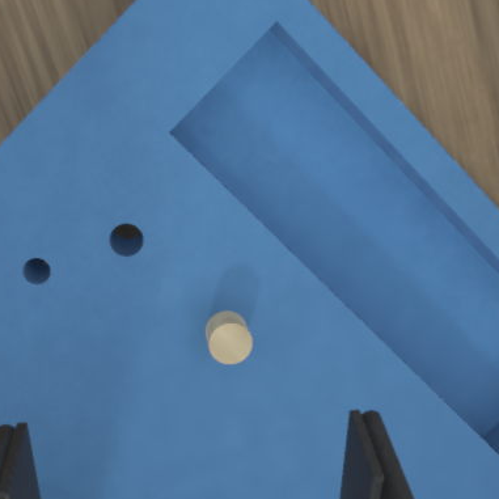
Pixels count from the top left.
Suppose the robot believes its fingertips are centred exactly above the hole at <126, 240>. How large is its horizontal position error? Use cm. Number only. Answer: 3
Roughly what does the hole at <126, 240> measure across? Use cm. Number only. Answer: 1
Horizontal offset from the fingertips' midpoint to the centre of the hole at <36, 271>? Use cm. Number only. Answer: 4
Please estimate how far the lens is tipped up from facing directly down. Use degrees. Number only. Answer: 17
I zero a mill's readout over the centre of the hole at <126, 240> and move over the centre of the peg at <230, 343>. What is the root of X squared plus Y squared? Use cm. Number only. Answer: 4
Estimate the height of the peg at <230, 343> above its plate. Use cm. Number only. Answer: 1
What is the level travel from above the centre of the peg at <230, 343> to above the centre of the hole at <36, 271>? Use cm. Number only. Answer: 6
